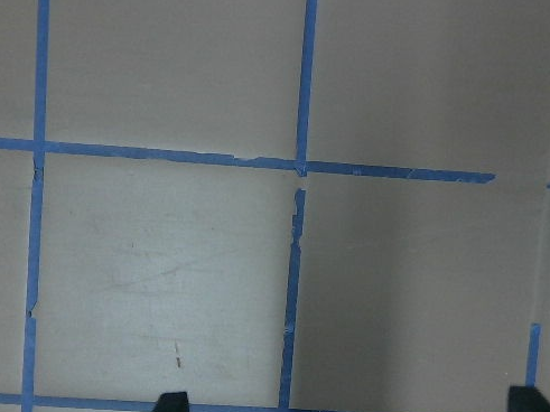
### I want to know how far the surface at (156,358) is from the camera. Roughly is fine.
approx. 20 in

### Depth to the surface at (391,158), please. Roughly is fine.
approx. 19 in

### Camera distance of the surface at (471,340)? Roughly is fine.
approx. 20 in

### How far into the scene is the surface at (95,120), counting from the camera? Roughly is fine.
approx. 19 in

### 30 in: is the surface at (253,21) farther than that from the camera? Yes or no?
no

### what's the real distance the surface at (471,340) to the surface at (158,336)
Roughly is fine.
approx. 12 in

### What's the camera depth reading for the surface at (158,336)? Roughly is fine.
approx. 20 in

### Give the 3D distance separating the surface at (391,158) and the surface at (156,358). Roughly is fine.
approx. 12 in

